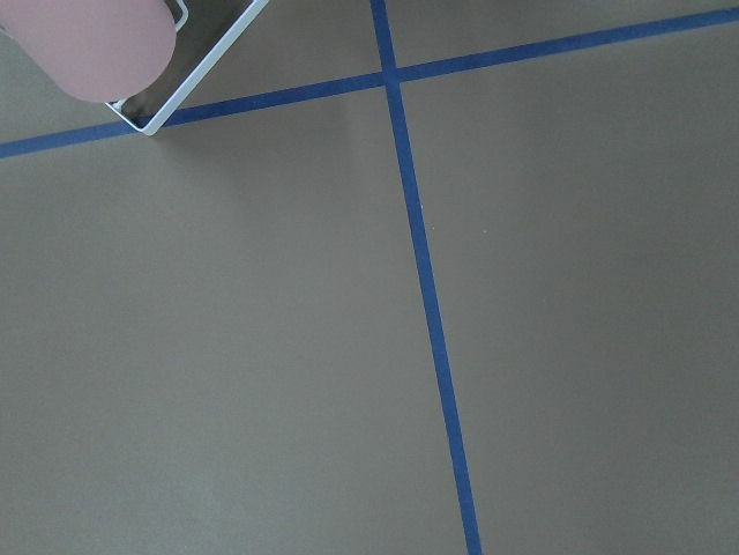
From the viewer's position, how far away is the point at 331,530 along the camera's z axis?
379mm

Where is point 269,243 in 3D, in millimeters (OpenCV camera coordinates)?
(-69, -26, 370)

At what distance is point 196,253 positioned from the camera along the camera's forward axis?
1.216 ft

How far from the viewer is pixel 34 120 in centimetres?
36.7

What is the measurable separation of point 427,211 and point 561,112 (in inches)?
4.43

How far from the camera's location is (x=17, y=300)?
373 millimetres

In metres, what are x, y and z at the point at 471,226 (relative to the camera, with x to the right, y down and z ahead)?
(0.070, -0.038, 0.369)

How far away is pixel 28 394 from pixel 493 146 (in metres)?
0.367

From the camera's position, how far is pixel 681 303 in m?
0.371

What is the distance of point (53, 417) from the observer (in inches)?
14.80

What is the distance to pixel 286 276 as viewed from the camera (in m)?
0.371

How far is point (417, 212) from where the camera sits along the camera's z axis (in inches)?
14.53

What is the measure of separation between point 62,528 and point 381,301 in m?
0.278

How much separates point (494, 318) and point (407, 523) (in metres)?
0.157

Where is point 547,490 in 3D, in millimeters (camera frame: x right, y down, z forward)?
(125, 147, 377)

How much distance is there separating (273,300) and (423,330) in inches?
4.17

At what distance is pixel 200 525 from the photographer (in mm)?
379

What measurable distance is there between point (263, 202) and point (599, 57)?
0.249 meters
